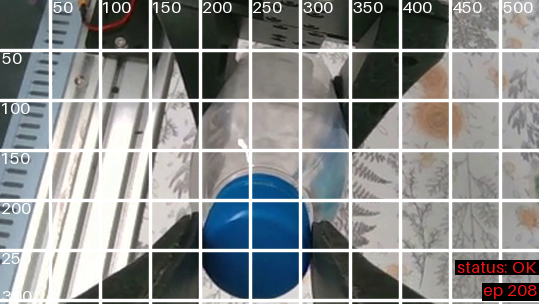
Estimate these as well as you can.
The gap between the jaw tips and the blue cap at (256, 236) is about 1.2 cm.
